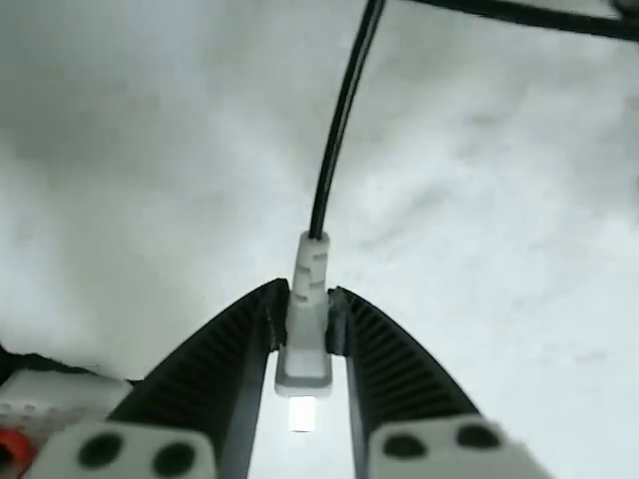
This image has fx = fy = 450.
- Between point (441, 312) and point (528, 137), which is further from where the shot was taken?
- point (441, 312)
- I want to know how far point (306, 388) is from point (528, 137). (in millimeters)
- 93 mm
- Given 300 mm, is point (320, 316) nearer the camera than that?
- yes
- What is the direct line distance between point (466, 346) and point (441, 312)? (in millimeters)
- 20 mm
- Depth reading at point (56, 79)? (in millimeters)
- 134 mm
- What's the distance to point (306, 388) from the camera position? (in millimeters)
- 122 mm
- What's the z-distance of point (466, 346) from the camera? (in millimeters)
- 173 mm
- What depth does the camera see point (175, 293) at? (in millimeters)
- 174 mm
